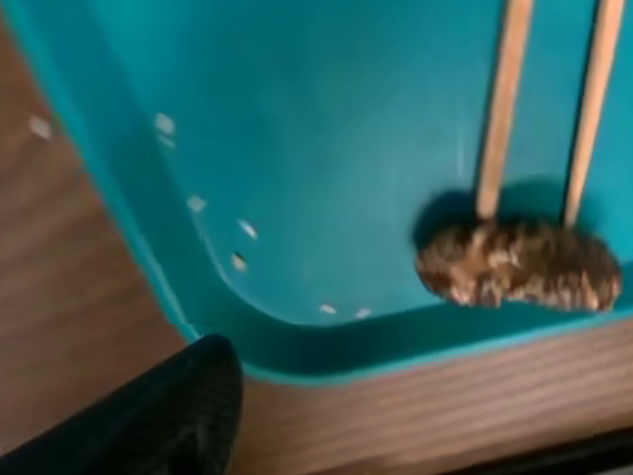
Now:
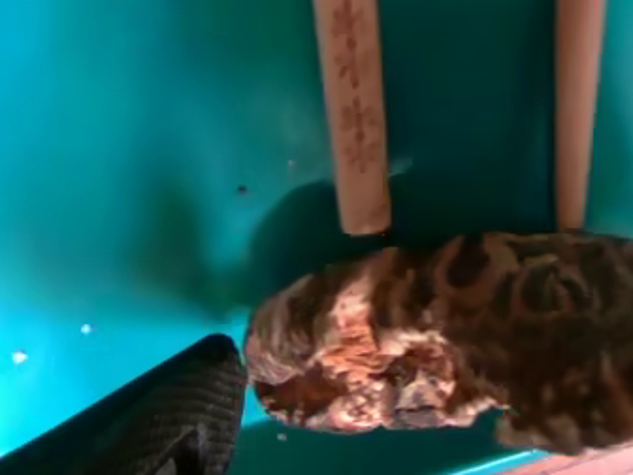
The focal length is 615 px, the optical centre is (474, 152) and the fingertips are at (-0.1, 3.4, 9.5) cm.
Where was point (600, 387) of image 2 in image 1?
[580, 284]
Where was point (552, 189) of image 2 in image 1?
[563, 210]
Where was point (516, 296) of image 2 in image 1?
[552, 247]
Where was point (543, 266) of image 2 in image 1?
[560, 239]
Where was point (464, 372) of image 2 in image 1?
[522, 274]
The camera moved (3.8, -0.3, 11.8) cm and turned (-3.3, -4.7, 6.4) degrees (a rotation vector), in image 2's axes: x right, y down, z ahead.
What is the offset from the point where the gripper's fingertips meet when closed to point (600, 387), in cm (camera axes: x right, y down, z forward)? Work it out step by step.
Same point in image 1: (580, 284)
Lens distortion: small
Corrected for the turn = (580, 284) rotated by (3.3, 4.7, -6.4) degrees = (644, 234)
Shift in y = 234 - 387 = -153 px
Pixels from centre = 234 - 152 = 82 px
Depth = (focal length · move down - pixels from centre · move ahead) / shift = (615 · (-0.3) - 82 · 11.8) / (-153) = (-184.5 - 967.6) / (-153) = -1152.1 / (-153) = 7.5 cm
Right of the camera = (x - centre x) · depth / focal length = (600 - 474) · 7.5 / 615 = 1.5 cm
Down from the camera = (y - centre y) · depth / focal length = (387 - 152) · 7.5 / 615 = 2.9 cm
From the fingertips = (right, down, depth) - fingertips = (1.5, 2.9, 7.5) - (-0.1, 3.4, 9.5) = (1.6, -0.5, -2.0) cm
Would the fingertips close on that exact spot? maybe
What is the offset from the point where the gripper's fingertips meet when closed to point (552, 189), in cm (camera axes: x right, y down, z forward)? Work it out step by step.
Same point in image 1: (563, 210)
Lens distortion: small
Corrected for the turn = (563, 210) rotated by (3.3, 4.7, -6.4) degrees = (619, 162)
Shift in x = 619 - 552 = 67 px
Pixels from centre = 619 - 474 = 145 px
Depth = (focal length · move right - pixels from centre · move ahead) / shift = (615 · 3.8 - 145 · 11.8) / 67 = (2337 - 1711) / 67 = 626 / 67 = 9.3 cm
Right of the camera = (x - centre x) · depth / focal length = (552 - 474) · 9.3 / 615 = 1.2 cm
Down from the camera = (y - centre y) · depth / focal length = (189 - 152) · 9.3 / 615 = 0.6 cm
From the fingertips = (right, down, depth) - fingertips = (1.2, 0.6, 9.3) - (-0.1, 3.4, 9.5) = (1.3, -2.8, -0.2) cm
Would the fingertips close on that exact spot? no
